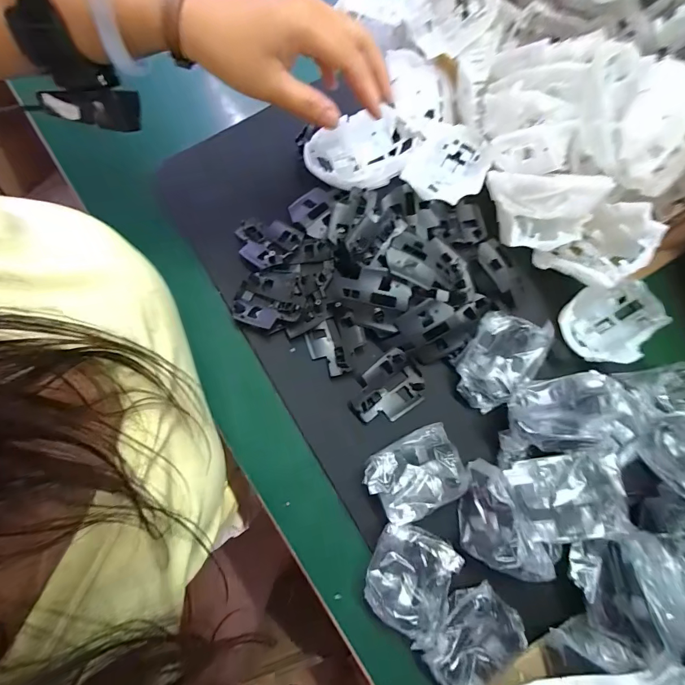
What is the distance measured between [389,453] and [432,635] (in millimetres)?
131

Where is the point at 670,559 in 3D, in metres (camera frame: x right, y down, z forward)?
(0.208, 0.138, 0.239)

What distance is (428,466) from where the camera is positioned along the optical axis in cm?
30.9

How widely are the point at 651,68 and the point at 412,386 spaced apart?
32.3 centimetres

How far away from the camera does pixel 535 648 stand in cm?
28.7

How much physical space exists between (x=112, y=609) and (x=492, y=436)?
0.969ft

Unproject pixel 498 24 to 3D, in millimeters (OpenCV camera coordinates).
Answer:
(154, -312, 373)

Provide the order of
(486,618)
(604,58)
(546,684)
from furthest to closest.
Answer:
(604,58)
(486,618)
(546,684)

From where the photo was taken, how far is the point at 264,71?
9.78 inches

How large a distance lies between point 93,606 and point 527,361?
0.332 m

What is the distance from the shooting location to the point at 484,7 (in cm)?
38.1

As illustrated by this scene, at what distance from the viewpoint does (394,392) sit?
1.106ft

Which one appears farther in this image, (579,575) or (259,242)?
(259,242)

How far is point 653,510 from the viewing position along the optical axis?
0.904 feet

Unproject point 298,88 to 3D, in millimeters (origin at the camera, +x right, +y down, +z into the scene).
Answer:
(-31, -176, 261)

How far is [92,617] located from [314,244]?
30.8 cm

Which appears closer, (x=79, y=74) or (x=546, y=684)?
(x=546, y=684)

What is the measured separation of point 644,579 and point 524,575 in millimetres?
70

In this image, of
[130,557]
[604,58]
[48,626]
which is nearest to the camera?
[48,626]

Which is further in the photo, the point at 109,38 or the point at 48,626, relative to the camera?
the point at 109,38

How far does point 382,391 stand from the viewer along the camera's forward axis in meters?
0.336

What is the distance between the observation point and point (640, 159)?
0.293 metres

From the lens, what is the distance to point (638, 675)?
0.227m
